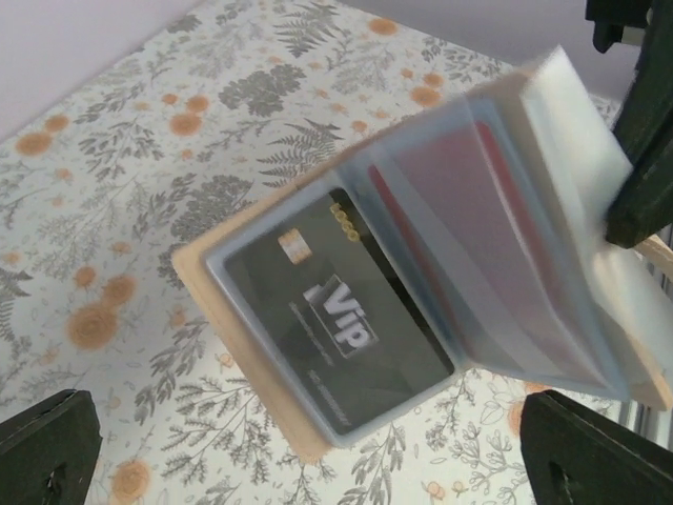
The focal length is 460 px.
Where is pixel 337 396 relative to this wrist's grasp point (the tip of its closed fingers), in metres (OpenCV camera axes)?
(0.006, 0.023, 0.086)

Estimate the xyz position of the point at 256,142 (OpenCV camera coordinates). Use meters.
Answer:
(-0.100, -0.136, 0.556)

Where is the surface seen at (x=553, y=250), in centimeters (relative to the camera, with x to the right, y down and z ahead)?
(5.1, 0.0, 11.1)

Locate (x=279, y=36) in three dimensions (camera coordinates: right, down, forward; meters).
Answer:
(-0.088, -0.328, 0.683)

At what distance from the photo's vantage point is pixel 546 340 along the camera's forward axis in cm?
12.8

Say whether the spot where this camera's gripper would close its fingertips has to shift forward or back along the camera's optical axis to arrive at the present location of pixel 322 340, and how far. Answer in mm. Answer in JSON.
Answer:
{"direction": "forward", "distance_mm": 80}

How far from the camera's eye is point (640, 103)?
0.367ft

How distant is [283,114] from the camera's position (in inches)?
23.15

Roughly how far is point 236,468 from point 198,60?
537 mm

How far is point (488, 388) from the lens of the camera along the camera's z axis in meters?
0.419

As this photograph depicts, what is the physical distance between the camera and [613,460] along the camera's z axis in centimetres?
7.0

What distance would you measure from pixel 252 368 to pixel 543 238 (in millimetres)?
122

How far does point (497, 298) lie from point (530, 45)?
2.395 ft

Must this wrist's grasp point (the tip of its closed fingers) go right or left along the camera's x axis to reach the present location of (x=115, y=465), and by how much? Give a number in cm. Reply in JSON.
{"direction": "left", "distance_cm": 17.0}

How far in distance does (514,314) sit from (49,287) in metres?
0.438

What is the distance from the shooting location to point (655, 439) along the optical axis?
0.413 meters

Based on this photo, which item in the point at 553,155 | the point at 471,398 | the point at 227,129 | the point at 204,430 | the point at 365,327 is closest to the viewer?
the point at 553,155

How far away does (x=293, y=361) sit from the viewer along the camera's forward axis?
17.9 cm

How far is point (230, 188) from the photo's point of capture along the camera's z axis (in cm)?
51.1

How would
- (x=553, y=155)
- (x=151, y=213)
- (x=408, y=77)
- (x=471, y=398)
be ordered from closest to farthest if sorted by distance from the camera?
(x=553, y=155), (x=471, y=398), (x=151, y=213), (x=408, y=77)

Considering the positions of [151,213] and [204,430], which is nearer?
[204,430]

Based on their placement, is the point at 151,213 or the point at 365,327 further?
the point at 151,213

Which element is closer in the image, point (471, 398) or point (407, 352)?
point (407, 352)

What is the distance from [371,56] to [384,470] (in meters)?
0.559

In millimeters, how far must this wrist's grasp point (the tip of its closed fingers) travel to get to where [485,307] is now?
66

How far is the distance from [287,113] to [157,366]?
35.8 centimetres

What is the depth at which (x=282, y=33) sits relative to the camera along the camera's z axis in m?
0.688
